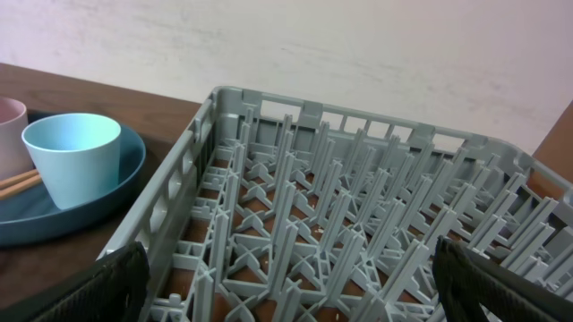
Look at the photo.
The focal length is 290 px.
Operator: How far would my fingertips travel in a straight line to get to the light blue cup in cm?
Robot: Approx. 29.8 cm
